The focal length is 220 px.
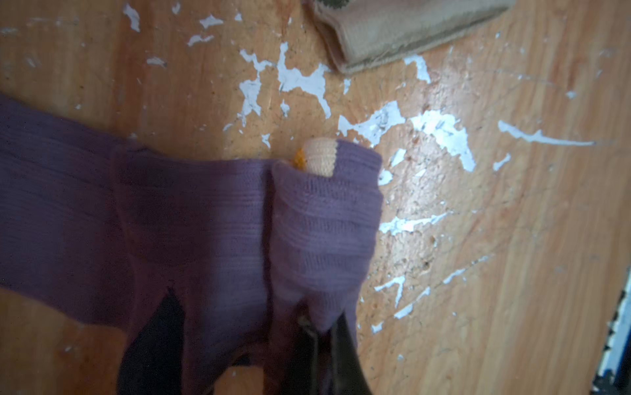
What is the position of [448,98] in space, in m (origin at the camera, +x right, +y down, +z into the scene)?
(0.062, -0.041, 0.107)

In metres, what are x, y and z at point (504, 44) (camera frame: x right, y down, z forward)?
(0.088, -0.065, 0.106)

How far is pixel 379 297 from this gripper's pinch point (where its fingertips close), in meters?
0.037

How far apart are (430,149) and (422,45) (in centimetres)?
4.4

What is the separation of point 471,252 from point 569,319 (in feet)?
0.215

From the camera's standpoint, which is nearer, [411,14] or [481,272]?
[411,14]

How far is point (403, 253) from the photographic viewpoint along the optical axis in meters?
0.113

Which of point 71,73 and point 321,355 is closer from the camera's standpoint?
point 321,355

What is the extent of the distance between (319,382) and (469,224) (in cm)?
9.7

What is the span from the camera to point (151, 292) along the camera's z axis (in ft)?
0.336

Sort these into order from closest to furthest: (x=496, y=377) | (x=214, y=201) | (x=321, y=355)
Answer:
(x=321, y=355), (x=214, y=201), (x=496, y=377)

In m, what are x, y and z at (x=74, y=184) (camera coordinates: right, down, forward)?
(-0.114, -0.002, 0.102)

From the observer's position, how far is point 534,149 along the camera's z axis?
110 mm

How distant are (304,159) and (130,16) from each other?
10.4 centimetres

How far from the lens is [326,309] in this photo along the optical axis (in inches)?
3.07

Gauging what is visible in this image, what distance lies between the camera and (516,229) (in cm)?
11.3

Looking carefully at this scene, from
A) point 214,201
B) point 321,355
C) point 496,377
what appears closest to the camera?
point 321,355

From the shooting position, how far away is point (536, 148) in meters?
0.110

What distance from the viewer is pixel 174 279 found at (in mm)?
101

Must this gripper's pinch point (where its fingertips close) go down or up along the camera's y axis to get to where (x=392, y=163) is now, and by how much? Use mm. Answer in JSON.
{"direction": "up", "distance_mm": 64}

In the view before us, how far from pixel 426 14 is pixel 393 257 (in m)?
0.101

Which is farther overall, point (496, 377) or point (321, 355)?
point (496, 377)

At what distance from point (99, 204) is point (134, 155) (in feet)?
0.101

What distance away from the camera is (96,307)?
0.108 m

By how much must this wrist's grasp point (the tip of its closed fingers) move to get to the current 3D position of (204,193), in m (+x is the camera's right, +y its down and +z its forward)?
(-0.052, -0.050, 0.005)

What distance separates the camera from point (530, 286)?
116mm

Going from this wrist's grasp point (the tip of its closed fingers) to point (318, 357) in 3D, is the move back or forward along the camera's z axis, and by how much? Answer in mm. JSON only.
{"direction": "back", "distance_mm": 25}
